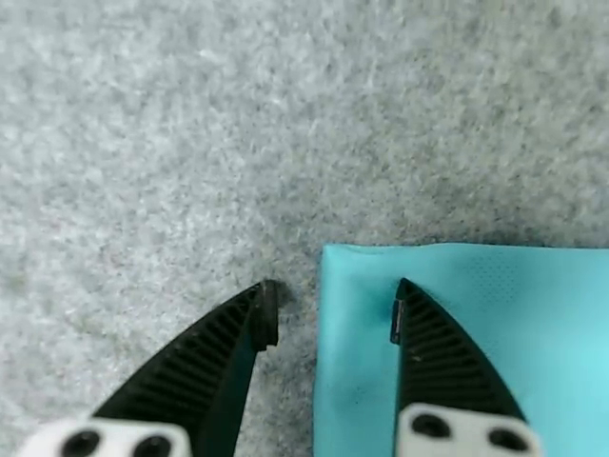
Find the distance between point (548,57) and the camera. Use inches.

It's about 4.2 inches away.

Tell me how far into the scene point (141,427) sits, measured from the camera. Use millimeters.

Maybe 73 millimeters.

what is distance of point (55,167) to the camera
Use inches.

Depth: 4.3 inches.

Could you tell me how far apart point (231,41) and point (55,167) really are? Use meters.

approx 0.054 meters

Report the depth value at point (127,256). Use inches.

Approximately 4.6 inches.

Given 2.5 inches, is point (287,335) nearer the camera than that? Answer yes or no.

no

